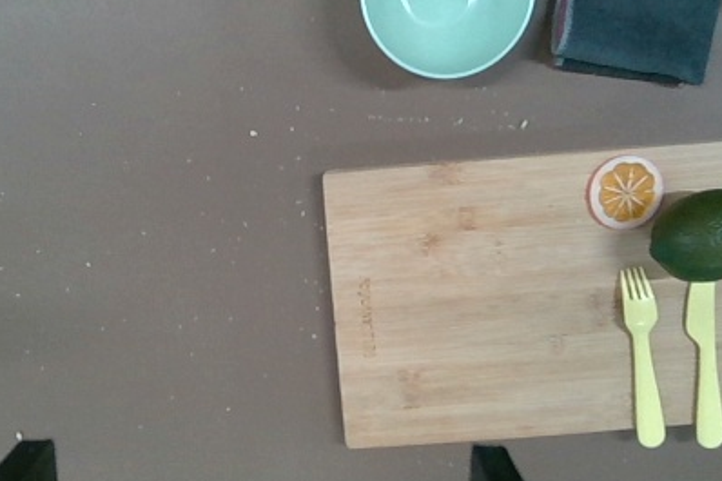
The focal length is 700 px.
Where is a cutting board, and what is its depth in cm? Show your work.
Location: (476, 267)
Edge pixels: (535, 157), (556, 434)
Apparent span = sqrt((556 - 535)^2 + (434 - 157)^2) = 278 px
Physical span ≈ 23.4 cm
Depth = focal length * physical span / apparent span = 700 * 23.4 / 278 = 58.9 cm
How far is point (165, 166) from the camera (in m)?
0.559
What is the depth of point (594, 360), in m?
0.568
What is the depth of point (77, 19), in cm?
53.8
